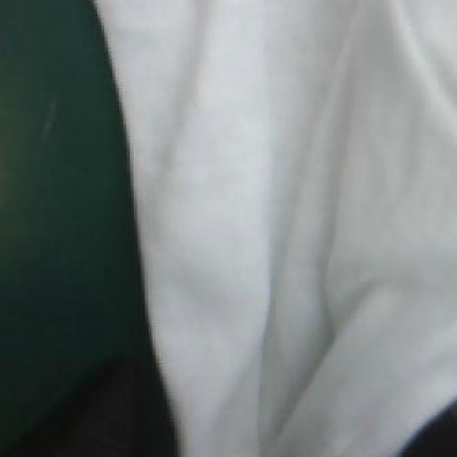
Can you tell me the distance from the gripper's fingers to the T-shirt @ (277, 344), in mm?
Close to 11 mm.
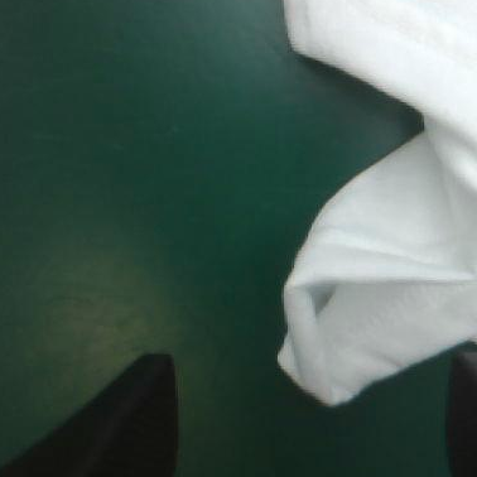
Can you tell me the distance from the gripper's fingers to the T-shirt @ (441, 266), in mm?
Close to 51 mm.
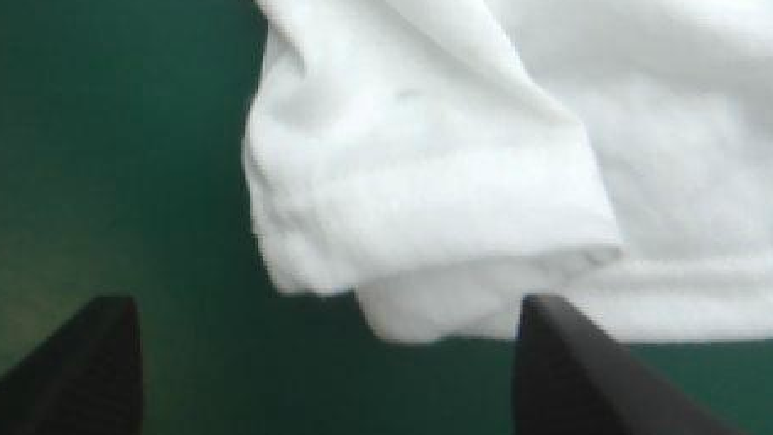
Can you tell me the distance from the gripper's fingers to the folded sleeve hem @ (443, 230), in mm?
Close to 43 mm.
